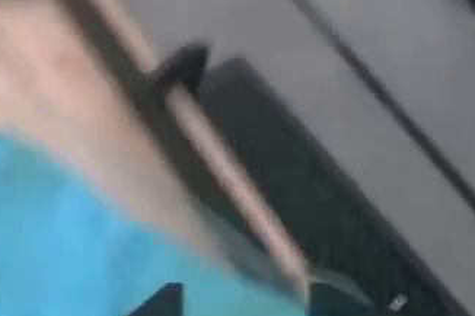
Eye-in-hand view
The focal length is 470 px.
(1) is the blue towel at (19, 267) more right than the gripper fingers
Answer in JSON.
Solution: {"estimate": false}
(2) Compute the distance along the gripper's forward axis from the finger tips to the blue towel at (19, 267). I need it in metres. Answer in JSON.
Solution: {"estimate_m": 0.077}
